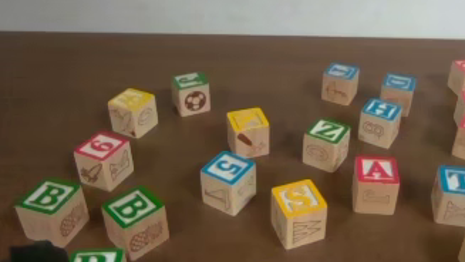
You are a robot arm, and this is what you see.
the cube breadth ... 3 cm
camera-to-cube distance ... 33 cm
